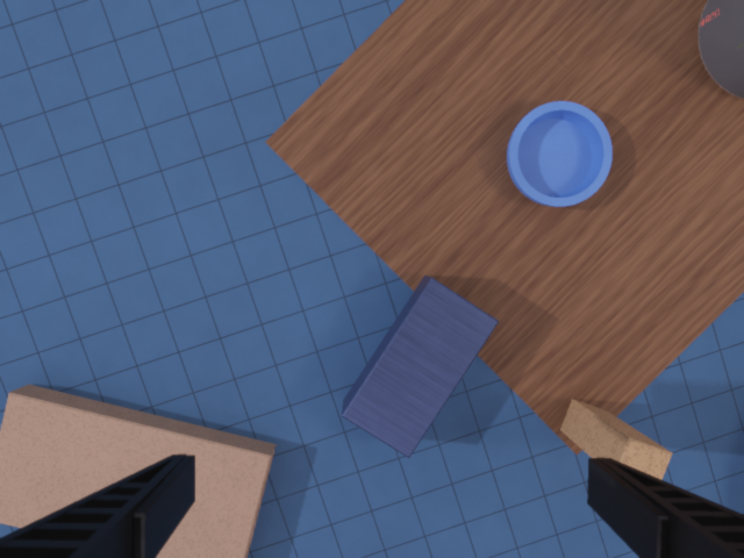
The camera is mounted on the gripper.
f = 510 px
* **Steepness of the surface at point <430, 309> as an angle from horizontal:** 0°
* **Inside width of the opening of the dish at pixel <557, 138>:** 4.3 cm
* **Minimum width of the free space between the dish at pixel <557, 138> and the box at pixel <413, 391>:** 6.0 cm
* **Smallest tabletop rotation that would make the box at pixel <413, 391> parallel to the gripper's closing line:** 58°
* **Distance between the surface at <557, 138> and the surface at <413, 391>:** 14.6 cm
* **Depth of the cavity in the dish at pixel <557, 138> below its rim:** 1.0 cm
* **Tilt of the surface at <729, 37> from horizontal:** 90°
